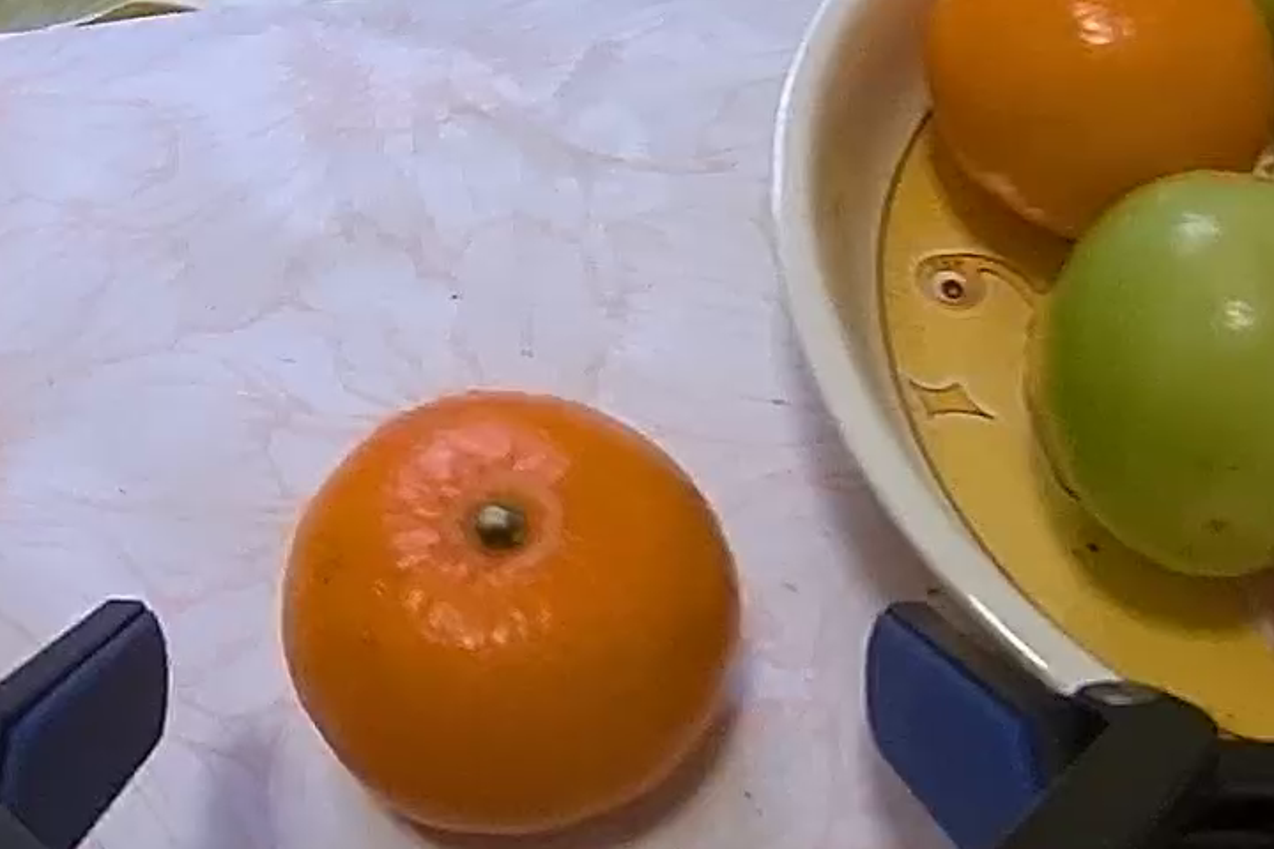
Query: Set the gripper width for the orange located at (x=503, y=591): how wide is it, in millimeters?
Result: That'd be about 56 mm.
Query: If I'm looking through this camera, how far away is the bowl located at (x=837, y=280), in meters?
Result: Maybe 0.187 m.
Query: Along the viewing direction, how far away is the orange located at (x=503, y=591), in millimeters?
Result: It's roughly 149 mm from the lens.
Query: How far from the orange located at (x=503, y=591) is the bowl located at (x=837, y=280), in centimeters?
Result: Straight line: 7.1 cm.
